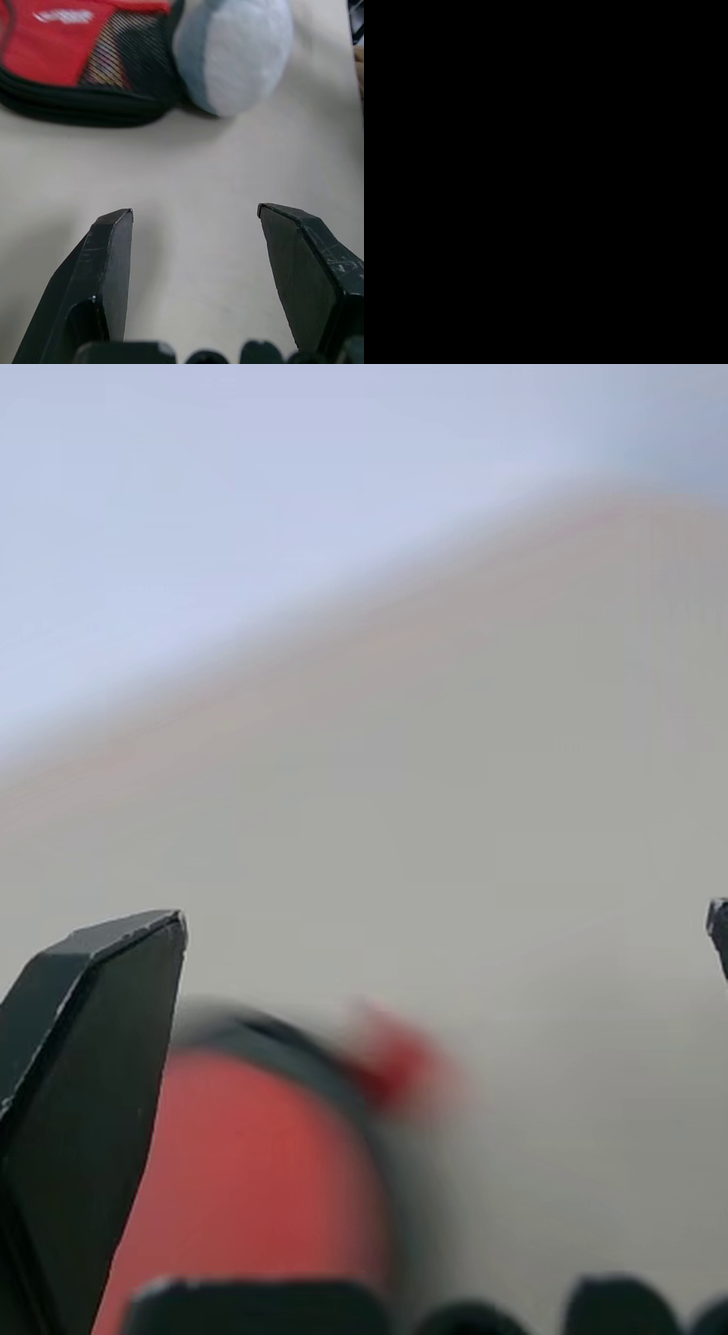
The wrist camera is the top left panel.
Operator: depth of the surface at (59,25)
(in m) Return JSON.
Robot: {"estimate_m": 0.192}
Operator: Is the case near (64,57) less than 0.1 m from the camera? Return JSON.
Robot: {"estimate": false}
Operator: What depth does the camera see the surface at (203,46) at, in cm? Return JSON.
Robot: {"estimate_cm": 17.1}
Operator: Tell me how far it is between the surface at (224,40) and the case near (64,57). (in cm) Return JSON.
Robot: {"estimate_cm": 9.6}
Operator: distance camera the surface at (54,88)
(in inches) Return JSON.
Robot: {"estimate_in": 6.5}
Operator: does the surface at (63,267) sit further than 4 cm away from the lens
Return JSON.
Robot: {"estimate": true}
